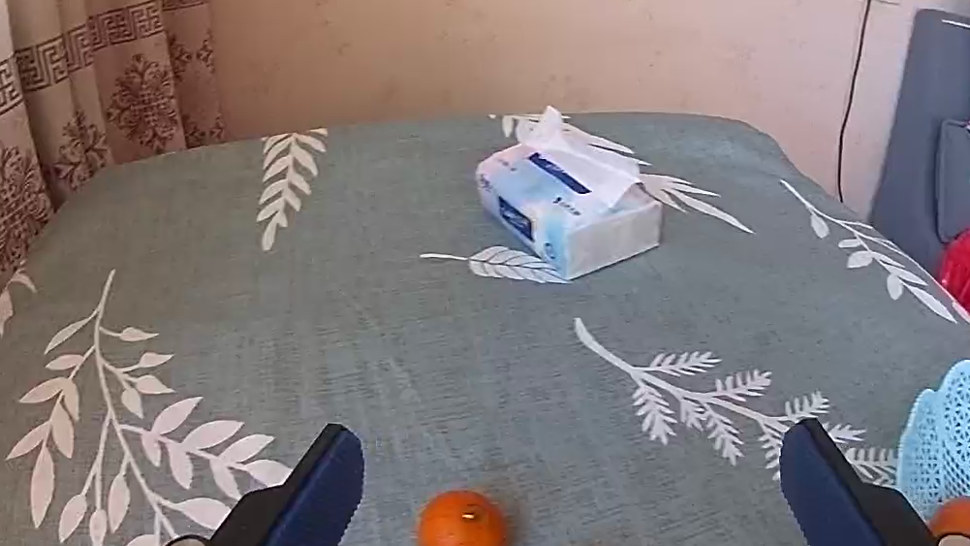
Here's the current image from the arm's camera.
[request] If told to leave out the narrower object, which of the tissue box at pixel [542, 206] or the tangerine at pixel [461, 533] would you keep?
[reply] The tissue box.
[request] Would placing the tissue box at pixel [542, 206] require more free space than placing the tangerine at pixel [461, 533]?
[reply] Yes.
